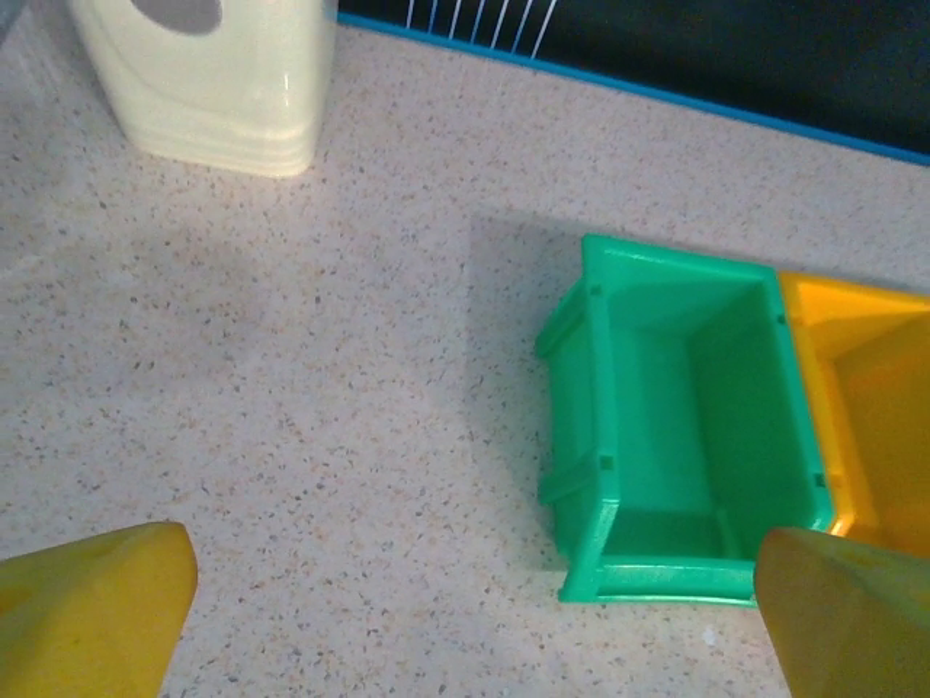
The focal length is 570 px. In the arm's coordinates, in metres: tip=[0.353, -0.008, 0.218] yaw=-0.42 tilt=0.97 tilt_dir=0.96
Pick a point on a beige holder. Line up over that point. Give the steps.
Beige holder: pixel (218, 71)
Going straight down, the gripper lands at: (361, 607)
Gap right in the picture ~ -0.104 m
Gap up in the picture ~ 0.246 m
Picture right, in the arm's axes = (cos(yaw), sin(yaw)) = (cos(-0.42), sin(-0.42)) = (0.913, -0.408)
Picture up, in the arm's axes = (-sin(yaw), cos(yaw)) = (0.408, 0.913)
Move = gap right * picture right + gap up * picture up = -0.104 * (0.913, -0.408) + 0.246 * (0.408, 0.913) = (0.005, 0.267) m
Goal = tip + move = (0.353, -0.008) + (0.005, 0.267) = (0.358, 0.259) m
Distance to move = sqrt(0.005**2 + 0.267**2) = 0.267 m
Lined up already (within 0.02 m)? 0.267 >= 0.02, so no
